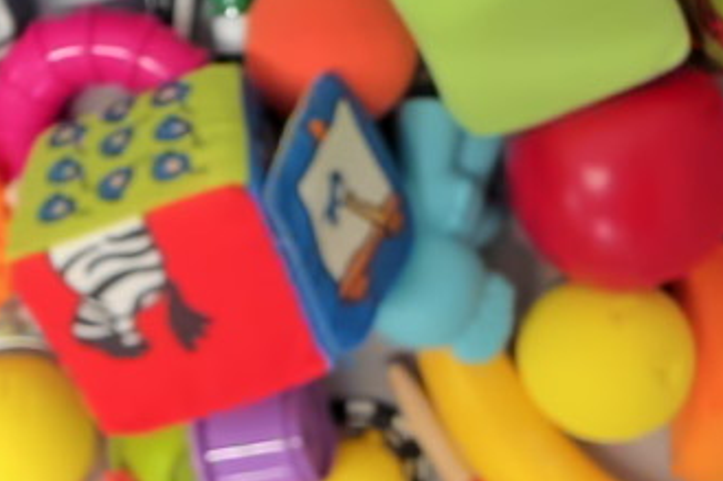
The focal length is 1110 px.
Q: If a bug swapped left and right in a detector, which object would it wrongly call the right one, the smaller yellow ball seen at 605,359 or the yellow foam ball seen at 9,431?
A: the yellow foam ball
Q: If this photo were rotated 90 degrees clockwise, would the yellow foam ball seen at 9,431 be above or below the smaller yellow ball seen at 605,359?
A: above
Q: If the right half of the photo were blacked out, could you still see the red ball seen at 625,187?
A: no
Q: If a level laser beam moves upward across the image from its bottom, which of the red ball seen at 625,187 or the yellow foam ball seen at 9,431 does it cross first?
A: the yellow foam ball
